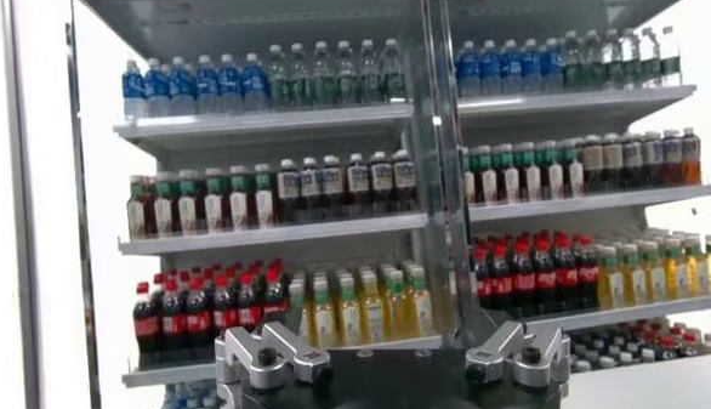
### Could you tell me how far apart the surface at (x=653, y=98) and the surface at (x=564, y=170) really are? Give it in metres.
0.419m

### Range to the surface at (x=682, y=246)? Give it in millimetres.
1254mm

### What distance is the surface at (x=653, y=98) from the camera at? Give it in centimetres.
132.8cm

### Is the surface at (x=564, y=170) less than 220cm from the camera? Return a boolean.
true

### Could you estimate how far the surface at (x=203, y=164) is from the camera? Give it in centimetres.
150.6cm

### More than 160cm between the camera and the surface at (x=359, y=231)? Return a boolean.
false

